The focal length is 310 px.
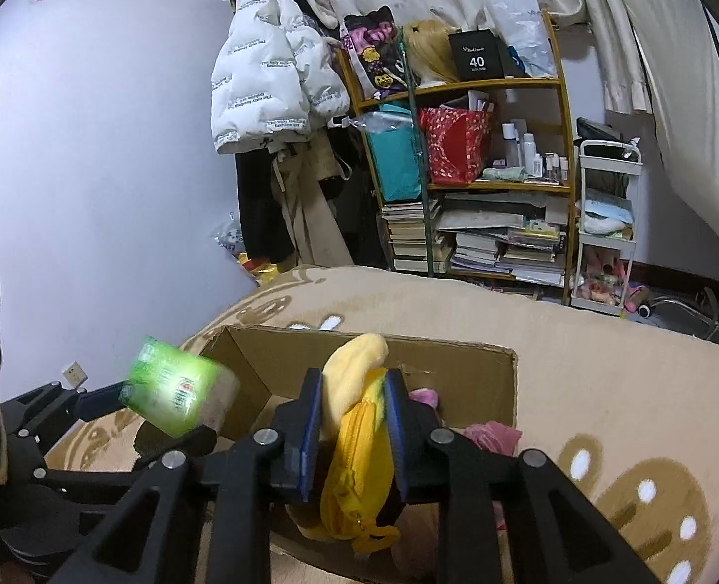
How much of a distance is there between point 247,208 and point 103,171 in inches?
24.35

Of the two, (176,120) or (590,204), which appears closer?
(590,204)

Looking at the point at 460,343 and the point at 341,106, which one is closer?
the point at 460,343

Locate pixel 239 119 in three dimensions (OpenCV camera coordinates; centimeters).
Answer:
(-33.1, -48.4, 71.4)

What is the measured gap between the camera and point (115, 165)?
0.803 m

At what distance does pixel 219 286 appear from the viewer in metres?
1.248

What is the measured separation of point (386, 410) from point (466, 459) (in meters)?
0.042

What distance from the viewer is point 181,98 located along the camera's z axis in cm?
92.9

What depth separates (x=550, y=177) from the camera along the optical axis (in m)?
0.774

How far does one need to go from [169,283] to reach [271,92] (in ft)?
2.707

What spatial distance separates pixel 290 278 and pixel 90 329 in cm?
91.1

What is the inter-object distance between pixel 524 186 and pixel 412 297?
635 mm

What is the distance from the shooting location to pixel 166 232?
102.5cm

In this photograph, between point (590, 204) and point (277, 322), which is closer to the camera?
point (277, 322)

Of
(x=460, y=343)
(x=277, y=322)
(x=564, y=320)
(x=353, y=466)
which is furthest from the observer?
(x=277, y=322)

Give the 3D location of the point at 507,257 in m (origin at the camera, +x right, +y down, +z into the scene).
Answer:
(0.511, -0.119, 0.969)

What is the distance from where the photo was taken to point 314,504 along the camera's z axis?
0.086 meters

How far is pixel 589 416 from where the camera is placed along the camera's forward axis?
0.207 meters

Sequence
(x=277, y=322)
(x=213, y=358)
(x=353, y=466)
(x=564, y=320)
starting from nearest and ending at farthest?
(x=353, y=466), (x=213, y=358), (x=564, y=320), (x=277, y=322)

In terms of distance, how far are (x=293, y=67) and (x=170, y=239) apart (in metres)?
0.789

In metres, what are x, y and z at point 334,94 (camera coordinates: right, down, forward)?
(-0.076, -0.636, 0.838)

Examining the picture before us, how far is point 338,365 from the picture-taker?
121 mm

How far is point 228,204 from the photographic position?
1199mm
